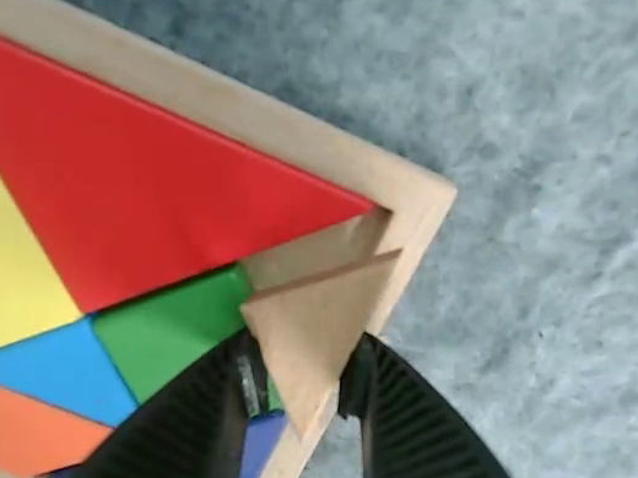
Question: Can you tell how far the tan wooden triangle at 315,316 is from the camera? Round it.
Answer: 11 cm.

